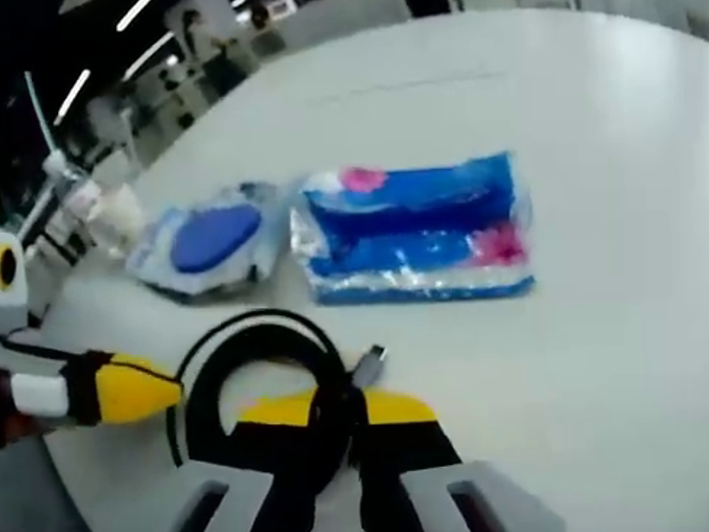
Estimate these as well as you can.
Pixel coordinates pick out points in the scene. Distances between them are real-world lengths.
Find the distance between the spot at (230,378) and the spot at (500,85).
Estimated: 37.5 cm.
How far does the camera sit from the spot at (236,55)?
Approximately 255.1 cm.
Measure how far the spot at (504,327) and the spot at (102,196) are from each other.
Somewhere around 42.8 cm.
